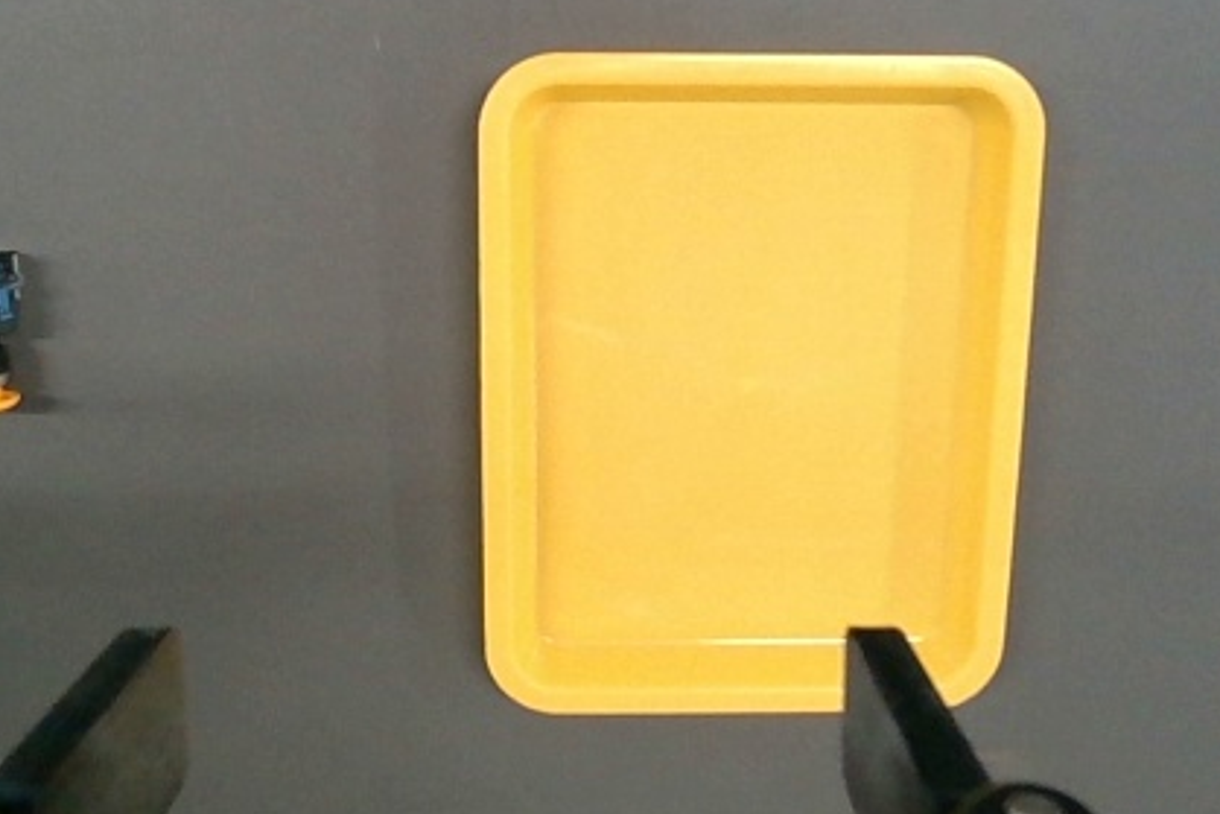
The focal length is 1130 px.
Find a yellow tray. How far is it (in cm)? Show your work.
Position in the image: (754, 264)
Edge pixels: (761, 56), (761, 710)
Apparent size = 710 − 56 = 654 px
Physical size ≈ 33.3 cm
Depth = focal length × physical size / apparent size = 1130 × 33.3 / 654 = 57.5 cm
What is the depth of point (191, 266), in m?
0.567
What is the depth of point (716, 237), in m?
0.562
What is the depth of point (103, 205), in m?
0.562
